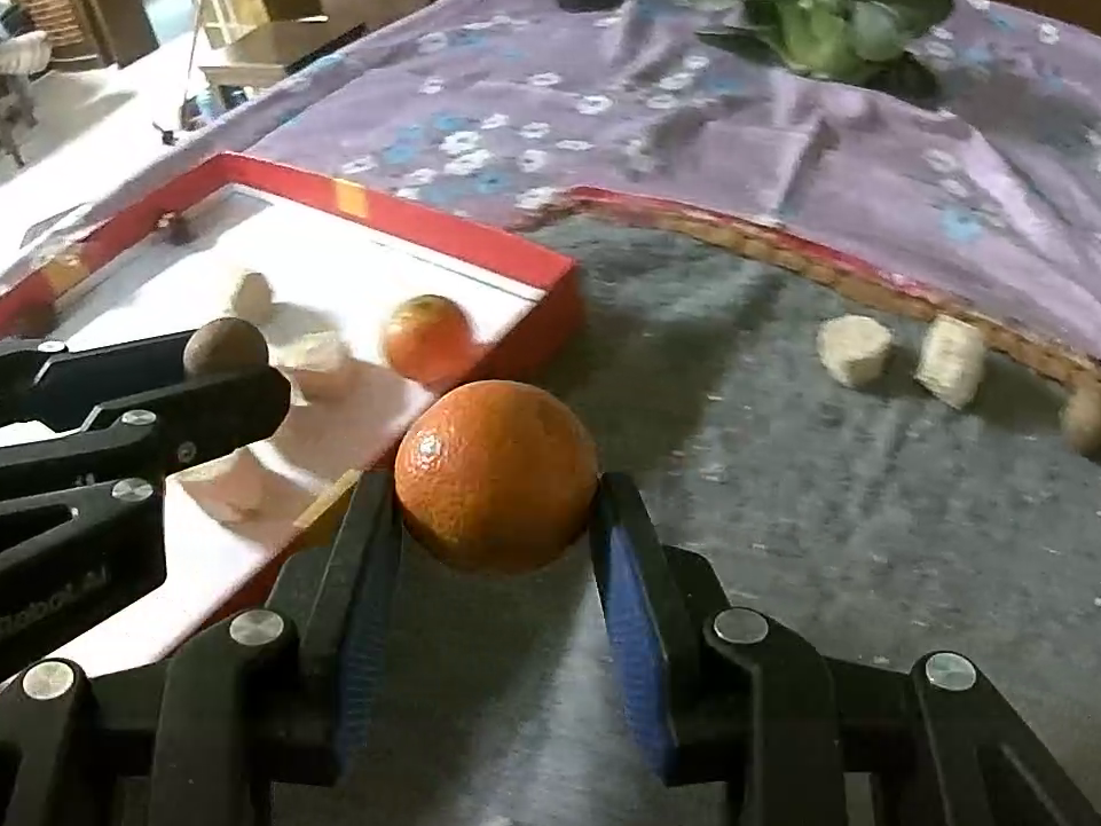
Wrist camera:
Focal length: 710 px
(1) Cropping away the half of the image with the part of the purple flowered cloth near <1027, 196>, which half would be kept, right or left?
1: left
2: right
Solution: 1
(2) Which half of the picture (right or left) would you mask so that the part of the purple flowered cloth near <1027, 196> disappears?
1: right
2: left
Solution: 1
